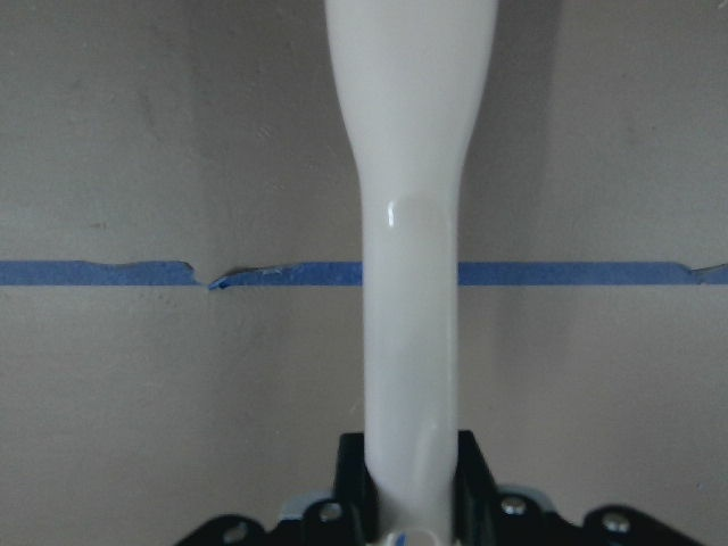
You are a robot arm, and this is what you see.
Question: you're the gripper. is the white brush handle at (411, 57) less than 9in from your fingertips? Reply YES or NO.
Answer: YES

